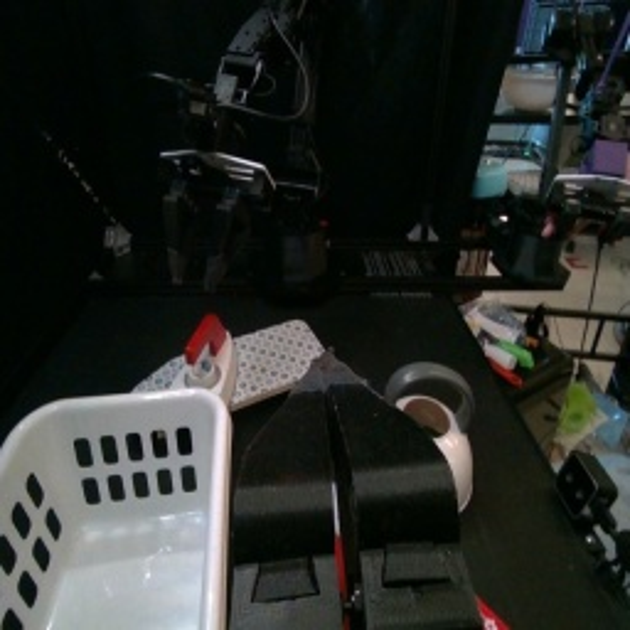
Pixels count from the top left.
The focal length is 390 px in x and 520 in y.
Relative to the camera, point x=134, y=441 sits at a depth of 39.1 centimeters.
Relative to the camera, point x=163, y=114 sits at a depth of 81.4 centimeters.
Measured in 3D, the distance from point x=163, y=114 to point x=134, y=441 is 61.2 centimeters.
